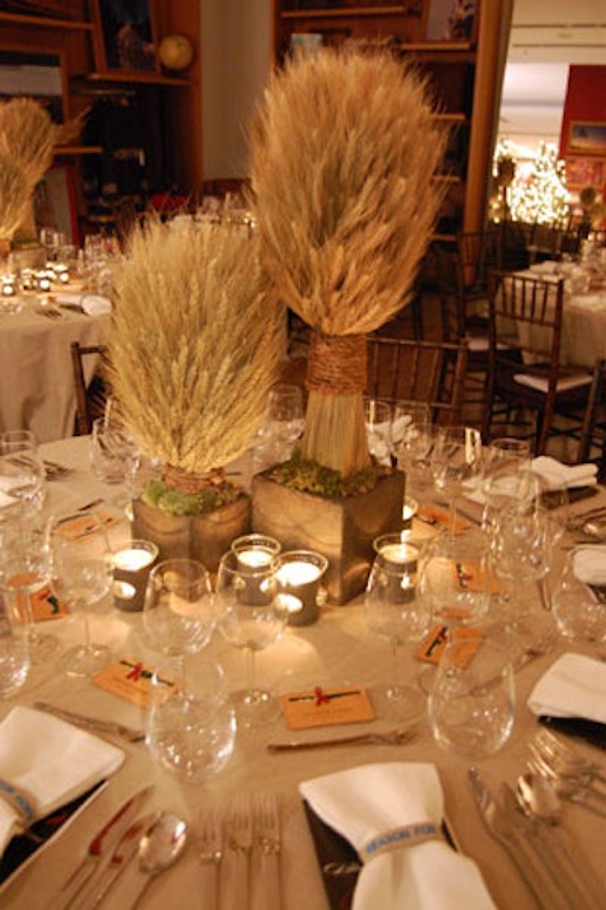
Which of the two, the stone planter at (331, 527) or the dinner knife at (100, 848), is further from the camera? Probably the stone planter.
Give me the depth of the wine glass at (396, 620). That's 5 feet.
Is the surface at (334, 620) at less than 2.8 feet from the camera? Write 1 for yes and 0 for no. 0
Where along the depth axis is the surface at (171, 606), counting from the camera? 5 feet.
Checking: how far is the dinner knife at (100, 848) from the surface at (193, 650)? Roughly 1 foot in a straight line.
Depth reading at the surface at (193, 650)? The surface at (193, 650) sits about 5 feet away.
